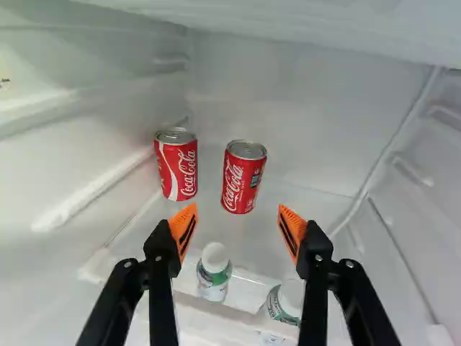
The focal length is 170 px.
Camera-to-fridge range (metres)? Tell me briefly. Looks like 0.284 m.
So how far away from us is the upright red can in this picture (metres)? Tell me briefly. About 0.233 m.
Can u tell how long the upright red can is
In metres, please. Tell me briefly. Maybe 0.110 m.
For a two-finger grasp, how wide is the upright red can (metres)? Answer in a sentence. My estimate is 0.056 m.
